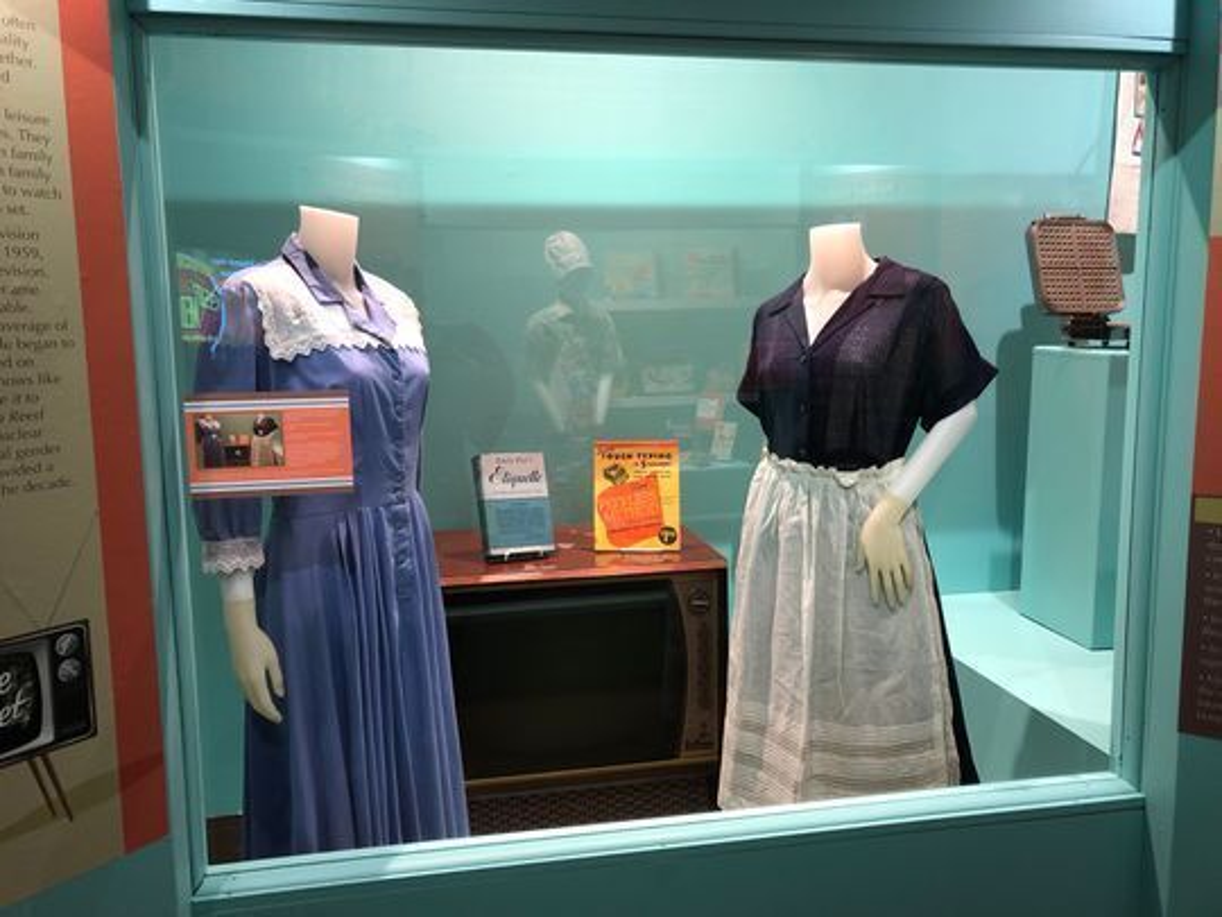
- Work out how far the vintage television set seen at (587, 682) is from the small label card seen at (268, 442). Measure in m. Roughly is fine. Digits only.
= 1.2
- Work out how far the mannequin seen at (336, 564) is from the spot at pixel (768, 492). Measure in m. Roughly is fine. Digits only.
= 0.9
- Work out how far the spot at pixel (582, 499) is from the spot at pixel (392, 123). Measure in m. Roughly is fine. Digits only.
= 0.9
